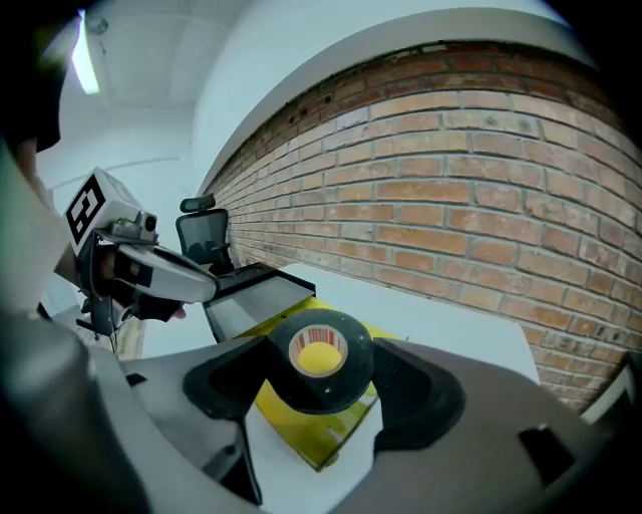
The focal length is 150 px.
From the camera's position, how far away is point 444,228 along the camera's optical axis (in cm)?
29.1

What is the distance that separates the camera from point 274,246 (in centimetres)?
78.5

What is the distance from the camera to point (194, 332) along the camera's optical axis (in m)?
0.26

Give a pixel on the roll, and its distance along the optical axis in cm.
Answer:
[319,362], 20.8 cm

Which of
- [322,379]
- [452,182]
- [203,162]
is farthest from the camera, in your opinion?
[203,162]

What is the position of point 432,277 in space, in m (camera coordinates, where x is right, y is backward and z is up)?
(0.277, -0.335, -0.040)

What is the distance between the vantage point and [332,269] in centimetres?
55.6

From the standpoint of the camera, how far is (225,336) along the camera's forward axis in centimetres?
18.8

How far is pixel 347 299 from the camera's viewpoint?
0.39 m

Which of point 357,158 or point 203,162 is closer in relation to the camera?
point 357,158

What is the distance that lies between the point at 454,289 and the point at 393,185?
30.2 cm

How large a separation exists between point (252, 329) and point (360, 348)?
182 mm

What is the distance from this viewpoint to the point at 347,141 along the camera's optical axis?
378 mm

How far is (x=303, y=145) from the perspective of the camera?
48.2 centimetres

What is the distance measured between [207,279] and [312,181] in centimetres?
49.3

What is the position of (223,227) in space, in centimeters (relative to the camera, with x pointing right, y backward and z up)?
(-85.5, -114.6, 29.4)

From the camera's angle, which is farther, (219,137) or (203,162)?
(203,162)

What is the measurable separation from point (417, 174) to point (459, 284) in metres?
0.28
